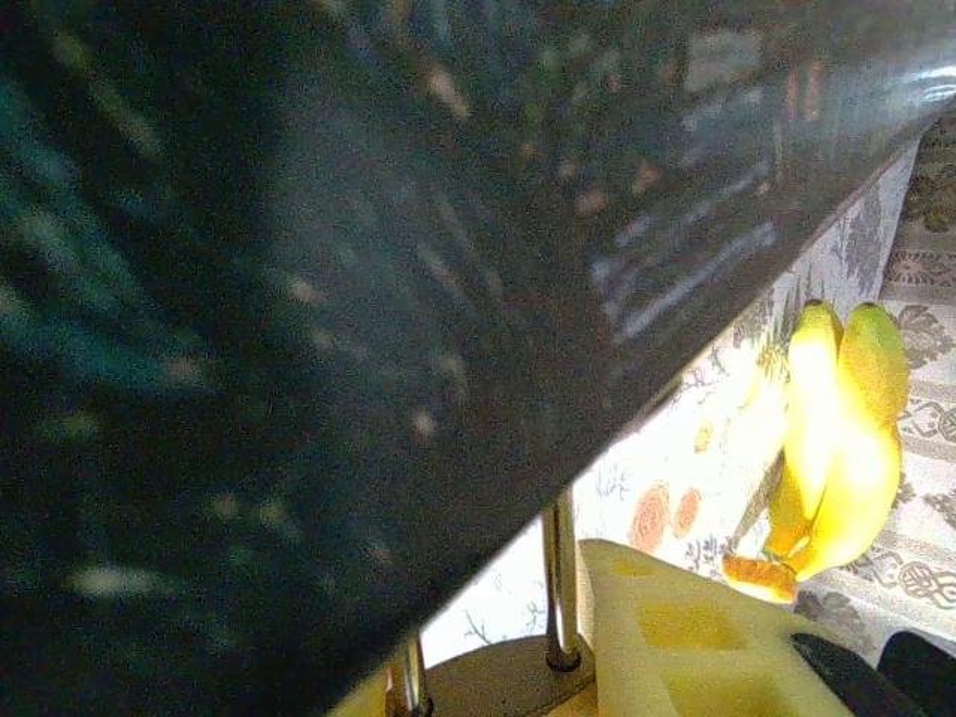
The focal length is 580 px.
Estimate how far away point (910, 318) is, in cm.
55.2
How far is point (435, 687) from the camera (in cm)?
7.3
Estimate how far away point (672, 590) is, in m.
0.073
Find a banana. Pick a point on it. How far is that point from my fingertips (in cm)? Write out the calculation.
Where the fingertips would meet: pixel (494, 572), depth ≈ 9.4 cm
Banana: pixel (814, 342), depth ≈ 33.2 cm
Forward = object depth - fingertip depth = 33.2 - 9.4 = 23.8 cm
Right of the fingertips ≈ 18.9 cm
Down from the fingertips ≈ -4.4 cm
Distance = √(forward² + right² + down²) = √(23.8² + 18.9² + (-4.4)²) = 30.7 cm
